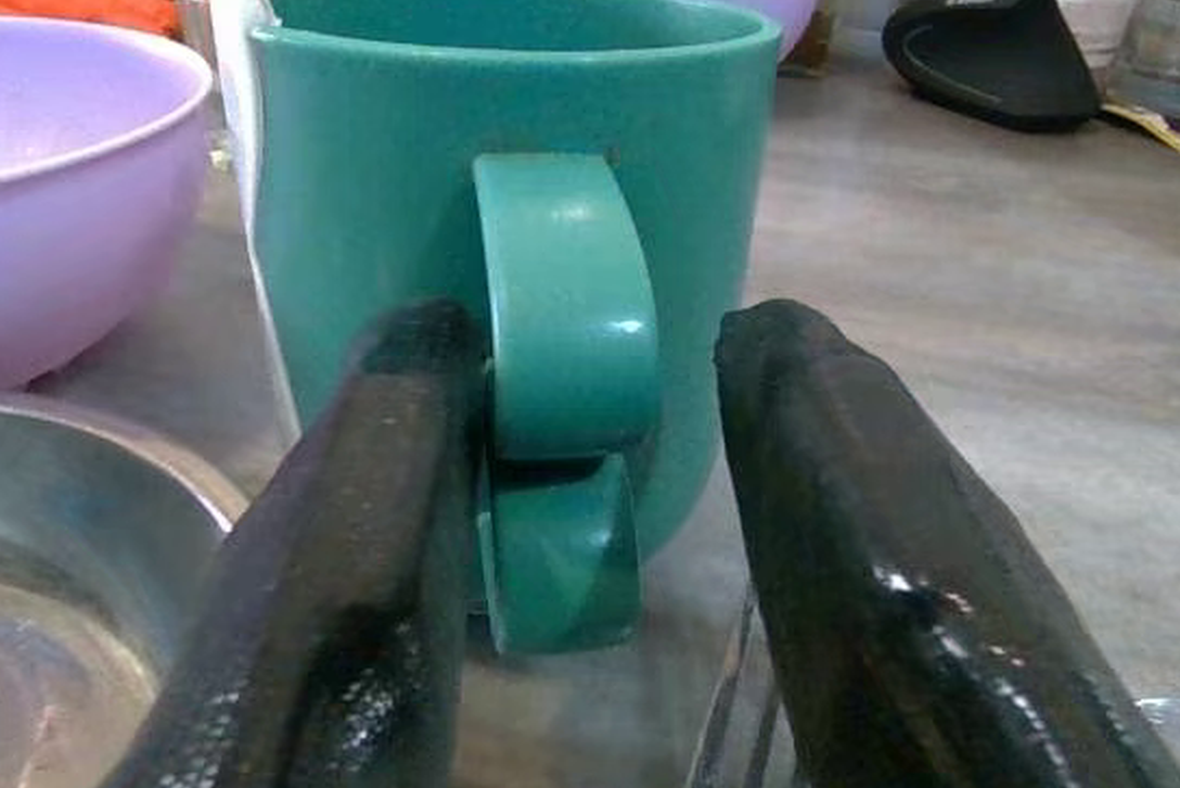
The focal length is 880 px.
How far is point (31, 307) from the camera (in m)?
0.169
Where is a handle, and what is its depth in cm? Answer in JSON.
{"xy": [573, 315], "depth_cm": 8.5}
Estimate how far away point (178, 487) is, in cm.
12.5
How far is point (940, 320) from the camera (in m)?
0.250
